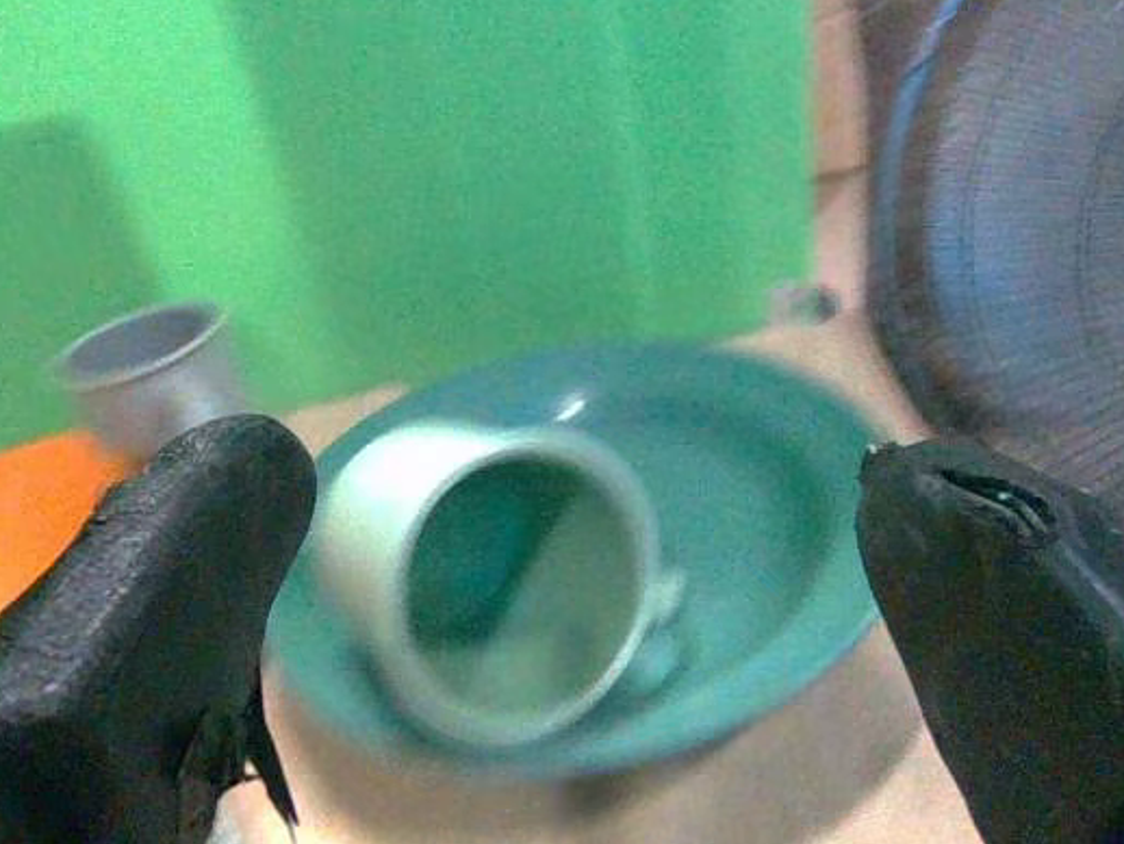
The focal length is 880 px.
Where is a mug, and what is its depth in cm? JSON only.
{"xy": [469, 625], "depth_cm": 28.2}
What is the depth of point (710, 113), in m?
0.380
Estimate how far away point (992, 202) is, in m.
0.433
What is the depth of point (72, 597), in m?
0.063
